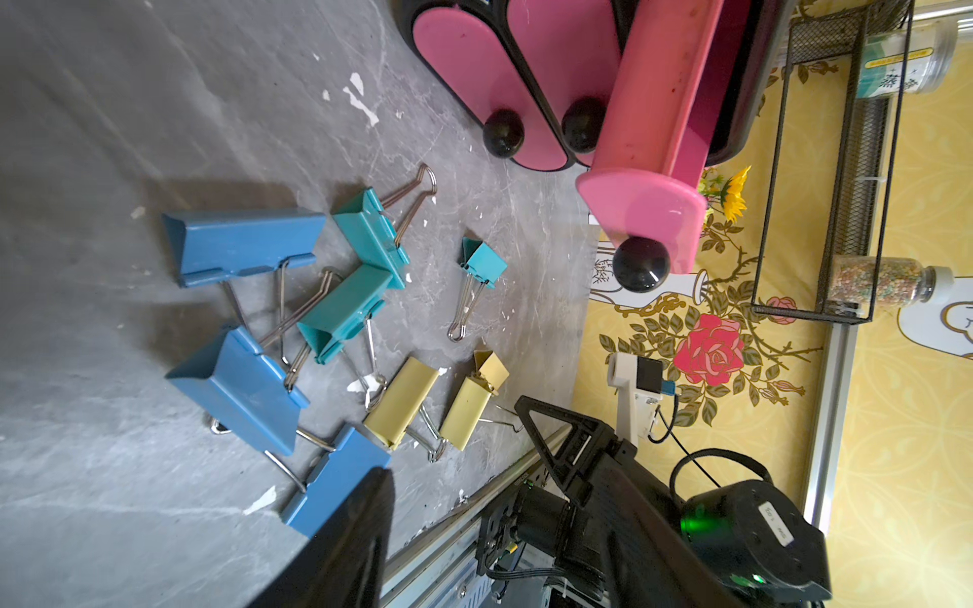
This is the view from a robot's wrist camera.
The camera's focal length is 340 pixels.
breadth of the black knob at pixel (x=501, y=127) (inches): 1.1
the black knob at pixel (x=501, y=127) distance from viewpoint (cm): 23.8
